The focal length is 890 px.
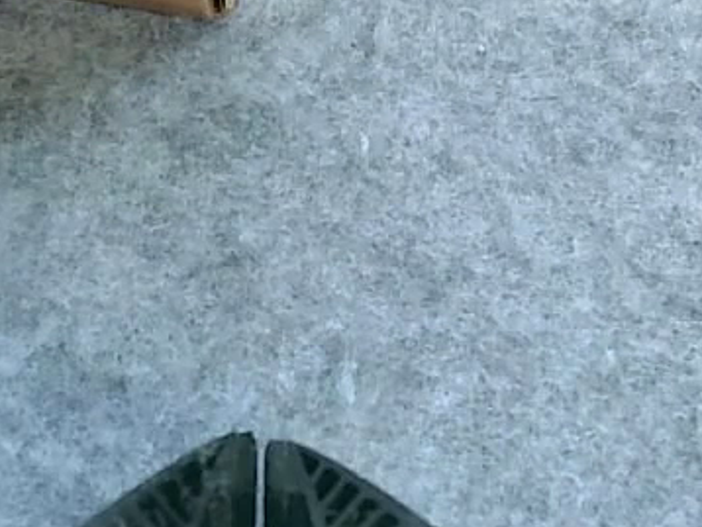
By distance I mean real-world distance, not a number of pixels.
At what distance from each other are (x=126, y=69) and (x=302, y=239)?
0.053m

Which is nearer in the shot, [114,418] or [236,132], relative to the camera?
[114,418]

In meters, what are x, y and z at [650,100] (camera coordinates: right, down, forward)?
(0.064, -0.035, 0.191)

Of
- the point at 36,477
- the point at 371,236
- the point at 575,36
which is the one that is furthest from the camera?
the point at 575,36

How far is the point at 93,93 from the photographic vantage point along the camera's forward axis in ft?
0.602

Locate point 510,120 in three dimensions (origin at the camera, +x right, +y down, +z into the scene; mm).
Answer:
(34, -30, 187)

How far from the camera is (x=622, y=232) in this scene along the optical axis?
0.590ft

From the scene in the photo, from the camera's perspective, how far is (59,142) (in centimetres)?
17.9

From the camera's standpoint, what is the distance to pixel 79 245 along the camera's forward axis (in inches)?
6.73

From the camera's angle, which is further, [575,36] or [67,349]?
[575,36]

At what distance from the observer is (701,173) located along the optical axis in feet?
0.610

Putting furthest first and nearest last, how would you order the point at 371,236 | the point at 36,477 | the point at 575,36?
the point at 575,36 → the point at 371,236 → the point at 36,477

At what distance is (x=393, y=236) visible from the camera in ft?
0.578

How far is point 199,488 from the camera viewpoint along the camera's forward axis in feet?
0.382

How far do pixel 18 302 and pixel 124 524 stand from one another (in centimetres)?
7.4

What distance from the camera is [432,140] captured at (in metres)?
0.185

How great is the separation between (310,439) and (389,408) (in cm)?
1.6

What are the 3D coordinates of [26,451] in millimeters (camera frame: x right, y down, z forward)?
(-58, 33, 157)

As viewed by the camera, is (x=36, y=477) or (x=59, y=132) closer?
(x=36, y=477)

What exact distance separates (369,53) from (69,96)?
0.207 ft

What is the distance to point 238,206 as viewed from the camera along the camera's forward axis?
0.176m

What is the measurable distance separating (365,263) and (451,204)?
0.072ft

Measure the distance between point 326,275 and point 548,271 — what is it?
44 millimetres
